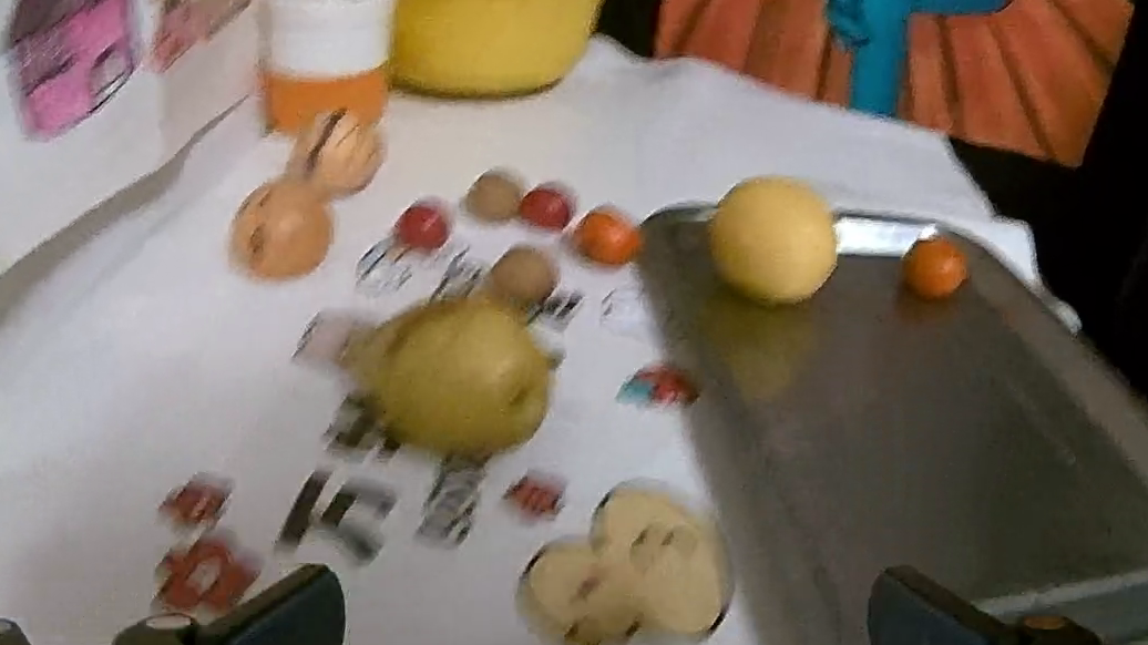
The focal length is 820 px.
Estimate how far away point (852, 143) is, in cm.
59.4
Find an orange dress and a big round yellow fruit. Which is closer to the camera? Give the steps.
Orange dress: at (1020, 78), depth ~ 89.7 cm
Big round yellow fruit: at (774, 243), depth ~ 35.0 cm
Comparison: 35.0 < 89.7
Closer to the camera: big round yellow fruit
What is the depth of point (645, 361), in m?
0.329
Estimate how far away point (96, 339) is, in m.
0.289
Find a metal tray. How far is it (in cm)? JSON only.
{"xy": [865, 428], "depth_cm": 30.8}
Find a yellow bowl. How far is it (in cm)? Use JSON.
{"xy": [472, 32], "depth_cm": 50.2}
